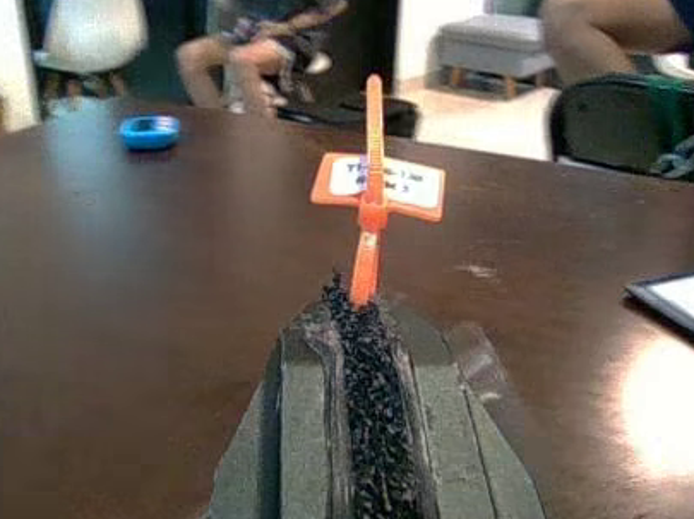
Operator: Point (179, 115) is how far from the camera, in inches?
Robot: The depth is 32.1 inches.
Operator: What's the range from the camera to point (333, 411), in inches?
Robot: It's 3.2 inches away.
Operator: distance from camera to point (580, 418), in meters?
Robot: Point (580, 418) sits about 0.348 meters away.
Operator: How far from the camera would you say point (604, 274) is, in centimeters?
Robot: Roughly 48.3 centimeters from the viewpoint.
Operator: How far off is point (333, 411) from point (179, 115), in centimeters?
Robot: They're about 78.7 centimeters apart.
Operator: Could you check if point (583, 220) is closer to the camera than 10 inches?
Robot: No.
